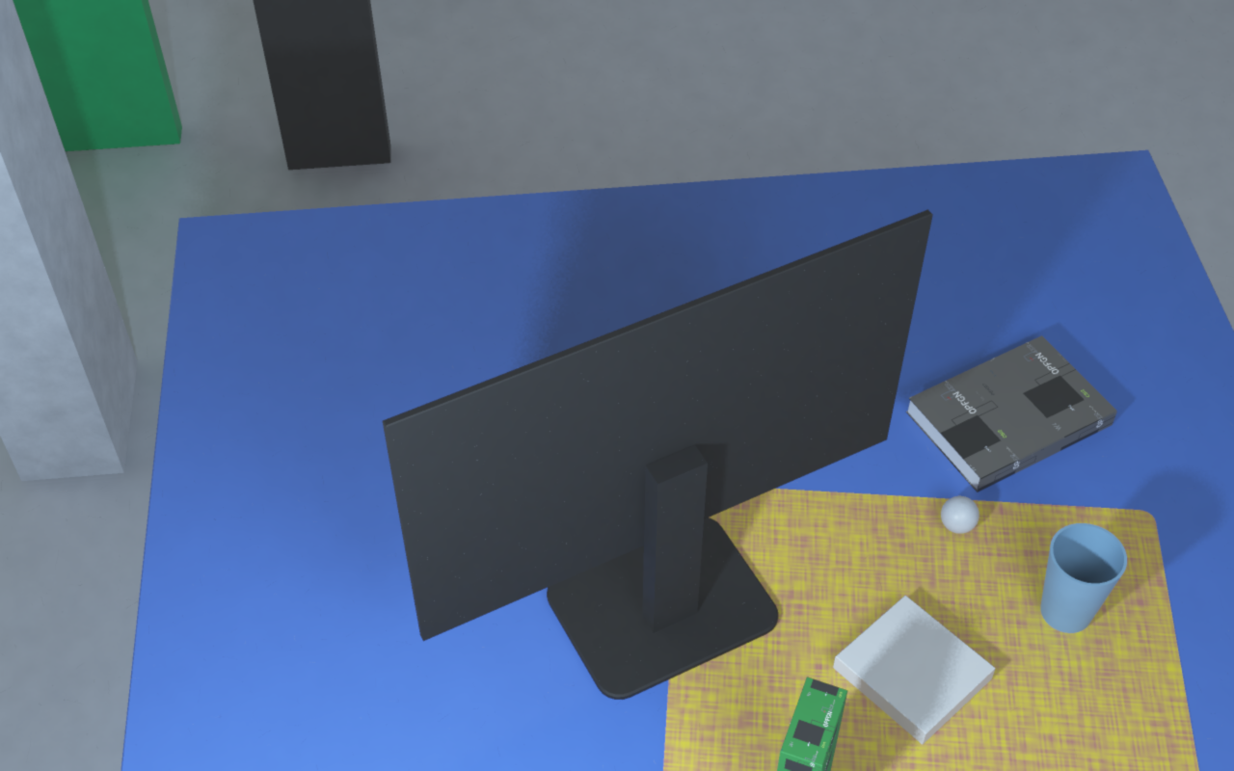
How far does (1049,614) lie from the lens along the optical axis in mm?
1760

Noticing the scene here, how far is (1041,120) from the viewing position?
350.1 centimetres

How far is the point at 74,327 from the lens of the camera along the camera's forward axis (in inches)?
103.41

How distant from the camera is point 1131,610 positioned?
1.786 metres

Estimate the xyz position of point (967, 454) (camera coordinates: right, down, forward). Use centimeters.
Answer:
(41.1, 8.1, 189.5)

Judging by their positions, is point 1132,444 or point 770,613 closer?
point 770,613

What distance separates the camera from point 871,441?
1.747 metres

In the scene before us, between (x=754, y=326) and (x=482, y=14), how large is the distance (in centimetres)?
243.3

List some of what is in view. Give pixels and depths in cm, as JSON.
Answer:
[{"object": "ball", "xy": [959, 515], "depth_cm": 182.3}, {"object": "book", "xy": [1010, 412], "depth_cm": 193.5}]

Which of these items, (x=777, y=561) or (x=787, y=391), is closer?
(x=787, y=391)

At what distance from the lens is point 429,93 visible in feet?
11.691

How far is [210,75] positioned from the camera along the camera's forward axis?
3.603 metres

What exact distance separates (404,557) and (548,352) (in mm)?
347

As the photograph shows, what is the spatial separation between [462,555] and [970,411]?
716 mm

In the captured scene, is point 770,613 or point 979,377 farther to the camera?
point 979,377

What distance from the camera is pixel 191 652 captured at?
1.753m

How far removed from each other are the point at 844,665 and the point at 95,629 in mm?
1465

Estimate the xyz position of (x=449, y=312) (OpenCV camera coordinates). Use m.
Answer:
(-0.215, -0.094, 2.079)
